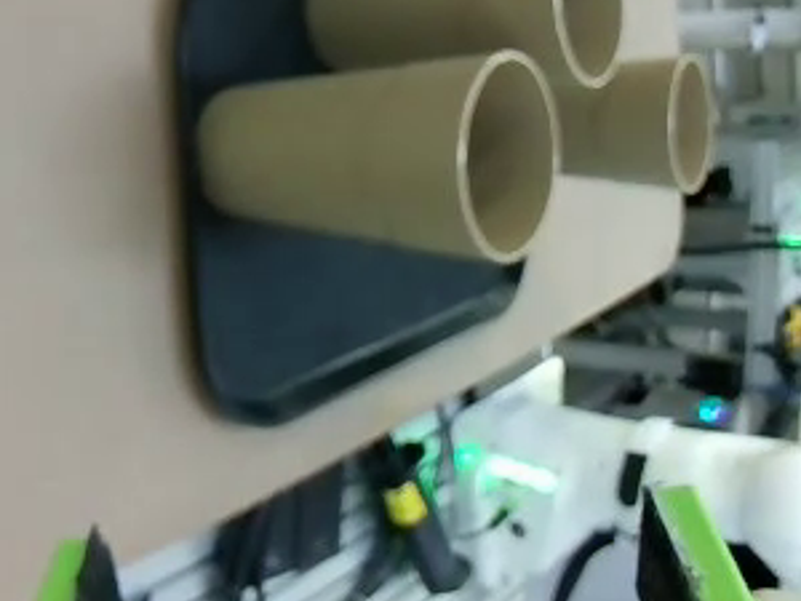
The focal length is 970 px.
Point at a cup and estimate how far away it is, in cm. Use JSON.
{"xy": [431, 156], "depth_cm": 37.0}
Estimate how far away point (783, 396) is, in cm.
246.1
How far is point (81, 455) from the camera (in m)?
0.423
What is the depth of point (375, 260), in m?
0.589
